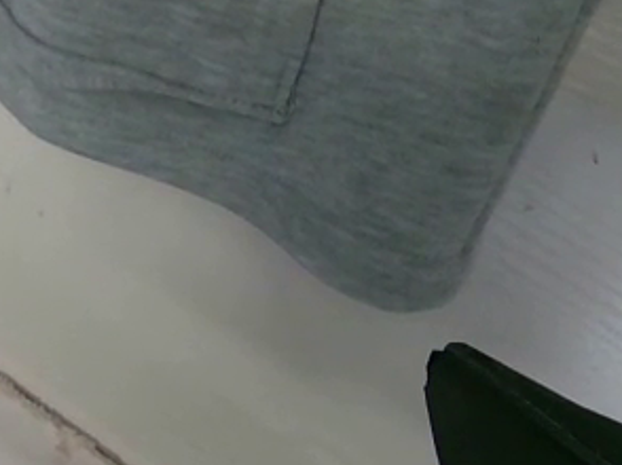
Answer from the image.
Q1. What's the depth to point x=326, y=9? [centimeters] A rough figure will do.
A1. 22 cm.

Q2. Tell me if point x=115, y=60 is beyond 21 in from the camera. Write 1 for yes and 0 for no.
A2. 0

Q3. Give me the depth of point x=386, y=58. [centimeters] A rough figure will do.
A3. The depth is 21 cm.

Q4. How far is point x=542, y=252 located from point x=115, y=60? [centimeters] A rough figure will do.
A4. It comes to 12 cm.

